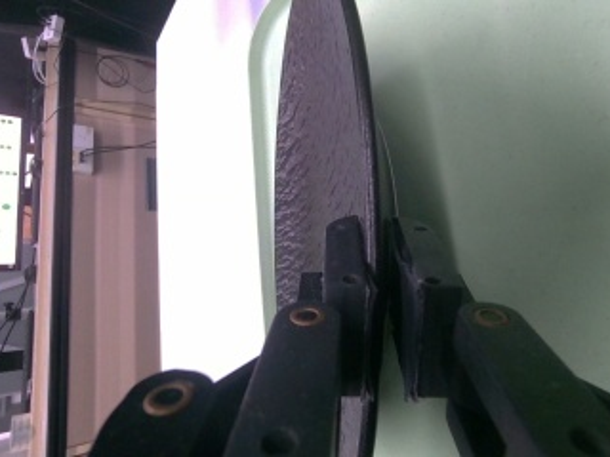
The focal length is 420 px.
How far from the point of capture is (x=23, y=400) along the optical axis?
168.5 centimetres

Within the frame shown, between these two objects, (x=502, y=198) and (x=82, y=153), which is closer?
(x=502, y=198)

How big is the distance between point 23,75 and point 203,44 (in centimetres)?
174.8

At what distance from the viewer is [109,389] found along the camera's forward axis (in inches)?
56.67

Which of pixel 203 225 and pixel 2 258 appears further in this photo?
pixel 2 258

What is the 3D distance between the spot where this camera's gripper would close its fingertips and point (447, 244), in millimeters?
71

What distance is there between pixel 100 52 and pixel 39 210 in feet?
2.233

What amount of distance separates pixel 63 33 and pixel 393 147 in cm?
163.4

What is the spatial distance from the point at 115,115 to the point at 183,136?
4.283 ft

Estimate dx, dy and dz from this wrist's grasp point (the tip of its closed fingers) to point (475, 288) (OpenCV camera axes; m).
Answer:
(0.049, 0.016, 0.045)

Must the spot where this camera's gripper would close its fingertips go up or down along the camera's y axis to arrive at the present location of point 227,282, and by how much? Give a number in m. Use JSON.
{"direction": "down", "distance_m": 0.041}

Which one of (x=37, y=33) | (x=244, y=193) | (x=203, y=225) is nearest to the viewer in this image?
(x=244, y=193)

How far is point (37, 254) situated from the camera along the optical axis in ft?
5.592

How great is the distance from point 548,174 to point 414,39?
0.308 ft

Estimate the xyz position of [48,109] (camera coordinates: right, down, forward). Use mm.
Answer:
(-918, -429, 1549)

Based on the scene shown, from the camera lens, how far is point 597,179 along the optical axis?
0.122 metres

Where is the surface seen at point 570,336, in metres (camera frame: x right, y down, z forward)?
(0.086, 0.035, 0.127)

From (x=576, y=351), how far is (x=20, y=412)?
2.058 meters

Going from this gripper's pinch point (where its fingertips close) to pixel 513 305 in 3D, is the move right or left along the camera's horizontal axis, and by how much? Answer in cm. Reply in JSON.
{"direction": "right", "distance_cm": 5.8}

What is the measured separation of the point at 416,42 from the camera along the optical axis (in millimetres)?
188

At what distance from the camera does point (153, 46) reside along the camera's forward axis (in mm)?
1611

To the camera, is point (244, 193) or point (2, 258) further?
point (2, 258)

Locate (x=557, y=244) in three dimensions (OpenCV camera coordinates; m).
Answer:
(0.084, 0.005, 0.132)

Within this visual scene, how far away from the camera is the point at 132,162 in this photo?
5.374ft

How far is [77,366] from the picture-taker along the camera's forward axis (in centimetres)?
141.1

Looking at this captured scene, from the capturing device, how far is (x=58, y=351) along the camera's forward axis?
4.159ft

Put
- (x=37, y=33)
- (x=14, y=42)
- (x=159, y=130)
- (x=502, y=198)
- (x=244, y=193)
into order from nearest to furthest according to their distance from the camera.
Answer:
(x=502, y=198)
(x=244, y=193)
(x=159, y=130)
(x=37, y=33)
(x=14, y=42)
